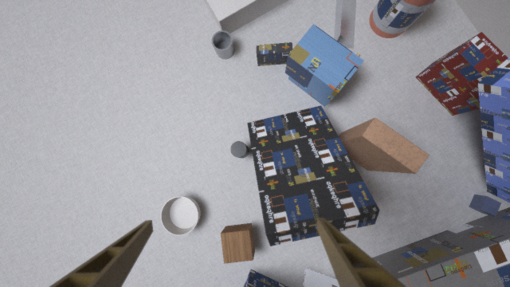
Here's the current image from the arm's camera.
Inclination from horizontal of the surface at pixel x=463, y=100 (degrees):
90
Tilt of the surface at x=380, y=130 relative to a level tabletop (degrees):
0
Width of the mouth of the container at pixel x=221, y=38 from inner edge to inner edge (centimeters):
3.1
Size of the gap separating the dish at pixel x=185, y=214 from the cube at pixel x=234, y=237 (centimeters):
4.4
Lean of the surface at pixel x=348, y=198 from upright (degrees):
50
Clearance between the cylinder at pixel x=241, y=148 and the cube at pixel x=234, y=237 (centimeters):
11.1
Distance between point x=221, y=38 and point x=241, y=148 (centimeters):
20.5
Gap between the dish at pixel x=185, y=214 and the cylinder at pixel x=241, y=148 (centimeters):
10.2
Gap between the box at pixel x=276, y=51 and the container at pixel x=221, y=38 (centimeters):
4.3
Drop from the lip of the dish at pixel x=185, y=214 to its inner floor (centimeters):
2.5
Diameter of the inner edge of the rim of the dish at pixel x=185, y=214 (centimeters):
6.0
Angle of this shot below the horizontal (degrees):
84
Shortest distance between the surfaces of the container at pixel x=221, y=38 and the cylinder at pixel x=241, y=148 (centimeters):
15.7
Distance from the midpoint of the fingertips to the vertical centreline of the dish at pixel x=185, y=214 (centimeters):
13.7
